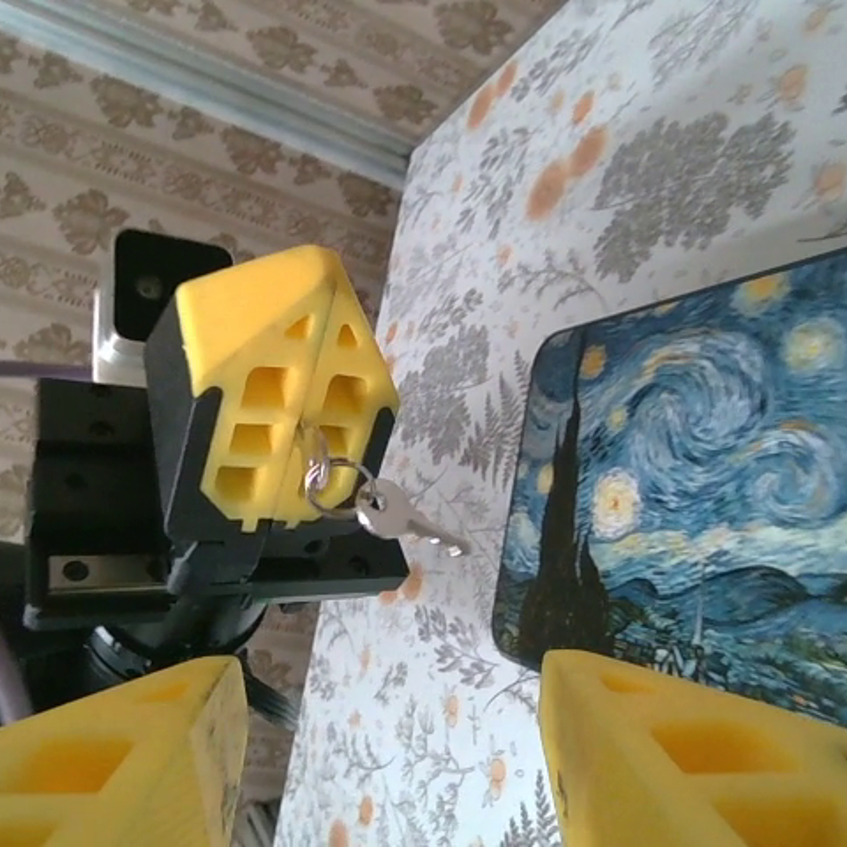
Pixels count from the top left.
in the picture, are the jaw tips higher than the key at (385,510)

no

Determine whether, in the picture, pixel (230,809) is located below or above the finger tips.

below

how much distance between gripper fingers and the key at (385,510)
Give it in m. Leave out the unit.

0.085

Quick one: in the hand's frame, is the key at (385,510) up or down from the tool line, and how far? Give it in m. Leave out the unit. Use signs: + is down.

0.024

